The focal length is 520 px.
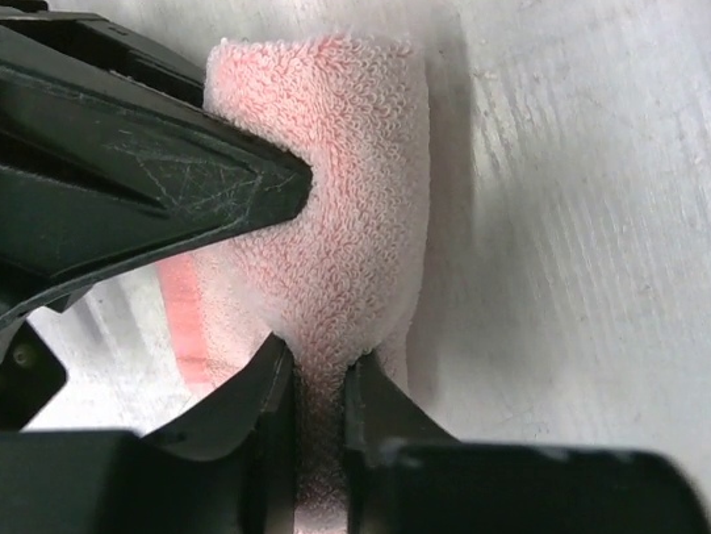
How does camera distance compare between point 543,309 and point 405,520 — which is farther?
point 543,309

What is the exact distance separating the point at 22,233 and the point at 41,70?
0.132ft

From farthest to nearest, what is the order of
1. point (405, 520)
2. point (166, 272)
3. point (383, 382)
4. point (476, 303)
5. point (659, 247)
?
1. point (166, 272)
2. point (476, 303)
3. point (659, 247)
4. point (383, 382)
5. point (405, 520)

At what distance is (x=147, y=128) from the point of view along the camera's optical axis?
0.359 ft

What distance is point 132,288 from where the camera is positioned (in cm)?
22.1

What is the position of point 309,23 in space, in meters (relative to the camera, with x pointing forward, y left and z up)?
(0.153, 0.014, 0.072)

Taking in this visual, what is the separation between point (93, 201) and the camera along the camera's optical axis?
117 millimetres

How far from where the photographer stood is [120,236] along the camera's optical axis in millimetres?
121

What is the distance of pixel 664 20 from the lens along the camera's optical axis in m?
0.117

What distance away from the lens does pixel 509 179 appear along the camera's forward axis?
14.1cm

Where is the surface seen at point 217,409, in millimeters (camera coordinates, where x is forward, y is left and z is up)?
(86, 23, -24)

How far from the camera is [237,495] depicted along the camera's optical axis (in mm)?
56

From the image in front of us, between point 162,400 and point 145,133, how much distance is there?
0.158 metres

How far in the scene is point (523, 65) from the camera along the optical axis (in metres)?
0.132

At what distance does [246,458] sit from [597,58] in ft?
0.391

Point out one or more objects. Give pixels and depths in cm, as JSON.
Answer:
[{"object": "pink towel", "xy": [331, 184], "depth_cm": 11.7}]

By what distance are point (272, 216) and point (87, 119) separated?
4.4cm

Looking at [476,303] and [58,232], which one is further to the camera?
[476,303]
